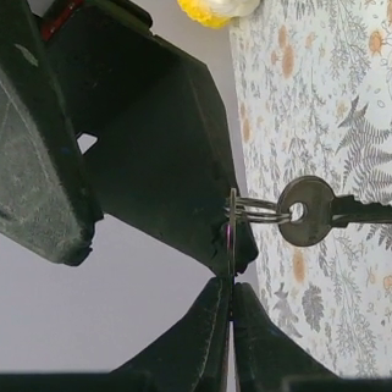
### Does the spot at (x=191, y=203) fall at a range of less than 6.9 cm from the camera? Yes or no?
no

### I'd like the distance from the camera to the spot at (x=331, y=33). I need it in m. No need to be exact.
0.50 m

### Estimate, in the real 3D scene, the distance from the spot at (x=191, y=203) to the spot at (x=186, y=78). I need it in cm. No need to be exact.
4 cm

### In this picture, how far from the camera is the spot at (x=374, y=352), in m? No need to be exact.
0.42 m

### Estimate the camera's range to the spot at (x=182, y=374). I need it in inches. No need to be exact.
3 in

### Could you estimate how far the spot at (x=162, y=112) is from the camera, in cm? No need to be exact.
17 cm

